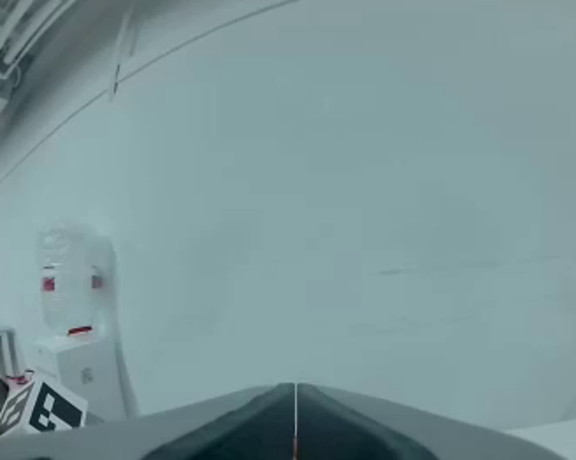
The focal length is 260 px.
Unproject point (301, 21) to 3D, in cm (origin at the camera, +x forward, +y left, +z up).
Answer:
(87.4, -4.1, 79.1)

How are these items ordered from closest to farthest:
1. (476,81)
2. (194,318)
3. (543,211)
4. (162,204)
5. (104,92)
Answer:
(543,211)
(476,81)
(194,318)
(162,204)
(104,92)

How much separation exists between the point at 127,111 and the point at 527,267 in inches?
66.07

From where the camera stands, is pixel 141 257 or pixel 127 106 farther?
pixel 127 106

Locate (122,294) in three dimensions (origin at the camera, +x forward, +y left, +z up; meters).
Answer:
(1.015, 0.711, -0.263)

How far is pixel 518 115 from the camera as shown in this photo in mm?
594

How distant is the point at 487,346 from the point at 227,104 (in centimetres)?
113.9

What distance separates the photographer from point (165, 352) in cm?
90.4

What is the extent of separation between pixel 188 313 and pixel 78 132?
1313 mm

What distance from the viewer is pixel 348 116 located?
770 mm

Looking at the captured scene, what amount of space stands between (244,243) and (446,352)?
67.3 cm

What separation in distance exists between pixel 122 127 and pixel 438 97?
1.324 metres

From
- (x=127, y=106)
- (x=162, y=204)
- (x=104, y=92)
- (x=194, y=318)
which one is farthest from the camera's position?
(x=104, y=92)

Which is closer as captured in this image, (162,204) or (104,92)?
(162,204)

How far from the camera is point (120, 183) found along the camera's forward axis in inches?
42.82

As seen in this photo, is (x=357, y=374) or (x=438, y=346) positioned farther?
(x=357, y=374)

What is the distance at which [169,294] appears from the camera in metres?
0.920

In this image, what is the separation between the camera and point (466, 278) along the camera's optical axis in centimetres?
60.7

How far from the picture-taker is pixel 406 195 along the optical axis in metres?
0.688

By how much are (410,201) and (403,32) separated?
0.594m

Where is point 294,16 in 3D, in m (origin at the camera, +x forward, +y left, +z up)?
(0.889, -0.015, 0.831)

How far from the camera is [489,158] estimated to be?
61.8cm

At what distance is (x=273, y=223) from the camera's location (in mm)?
809
